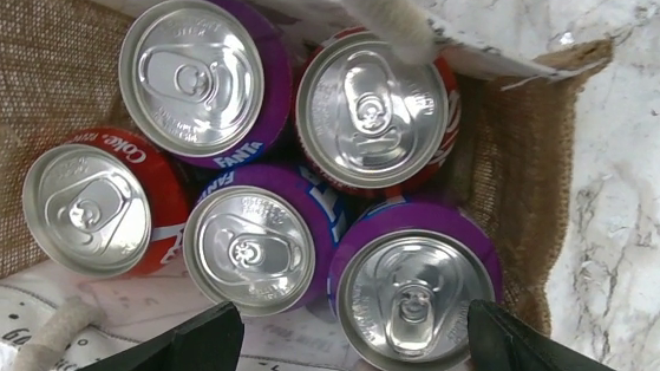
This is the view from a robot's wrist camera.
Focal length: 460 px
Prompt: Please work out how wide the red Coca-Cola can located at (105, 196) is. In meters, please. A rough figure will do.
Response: 0.06 m.

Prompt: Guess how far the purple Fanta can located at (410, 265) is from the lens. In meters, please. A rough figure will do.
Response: 0.16 m.

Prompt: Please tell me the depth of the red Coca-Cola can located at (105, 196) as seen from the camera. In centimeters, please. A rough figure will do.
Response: 18 cm.

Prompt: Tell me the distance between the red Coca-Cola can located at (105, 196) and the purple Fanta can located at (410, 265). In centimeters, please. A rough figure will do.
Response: 12 cm.

